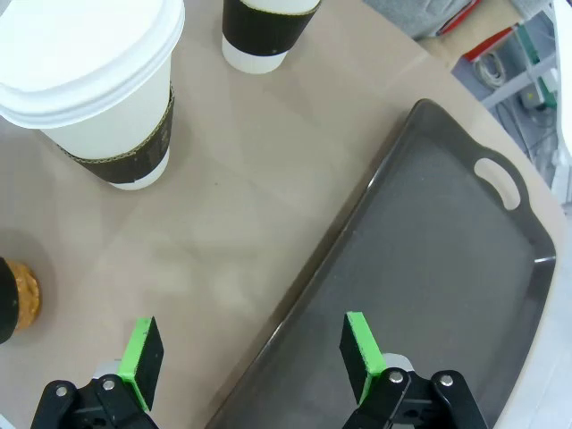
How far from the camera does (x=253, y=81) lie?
0.903 ft

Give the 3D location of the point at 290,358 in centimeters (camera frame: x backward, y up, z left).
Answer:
(-24.4, -10.9, -0.4)

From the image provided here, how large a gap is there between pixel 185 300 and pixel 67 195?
13.0 centimetres

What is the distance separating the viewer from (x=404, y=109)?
31.5cm

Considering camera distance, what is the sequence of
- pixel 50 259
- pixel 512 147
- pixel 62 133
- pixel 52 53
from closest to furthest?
pixel 52 53
pixel 62 133
pixel 50 259
pixel 512 147

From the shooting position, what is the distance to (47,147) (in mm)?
219

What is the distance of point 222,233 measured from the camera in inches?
9.78

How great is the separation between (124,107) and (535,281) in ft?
1.54

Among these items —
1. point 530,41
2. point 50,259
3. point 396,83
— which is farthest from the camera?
point 530,41

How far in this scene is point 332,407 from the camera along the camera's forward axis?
0.809 ft

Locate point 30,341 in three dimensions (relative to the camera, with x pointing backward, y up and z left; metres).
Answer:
(-0.192, -0.097, 0.209)

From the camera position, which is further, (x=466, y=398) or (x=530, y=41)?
(x=530, y=41)

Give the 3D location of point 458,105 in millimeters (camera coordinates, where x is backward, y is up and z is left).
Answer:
(-342, 145, -212)

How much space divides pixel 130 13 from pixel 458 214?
335mm

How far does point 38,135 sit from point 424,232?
370 mm

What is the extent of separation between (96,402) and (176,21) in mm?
134

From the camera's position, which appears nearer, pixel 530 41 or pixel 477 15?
pixel 477 15

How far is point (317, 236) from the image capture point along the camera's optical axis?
0.27m

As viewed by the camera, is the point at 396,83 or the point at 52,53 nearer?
the point at 52,53

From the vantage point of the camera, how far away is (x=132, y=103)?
0.360 feet

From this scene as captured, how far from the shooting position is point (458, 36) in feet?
1.44

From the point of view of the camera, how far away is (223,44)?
25.9 centimetres

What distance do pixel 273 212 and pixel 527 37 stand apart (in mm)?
3048
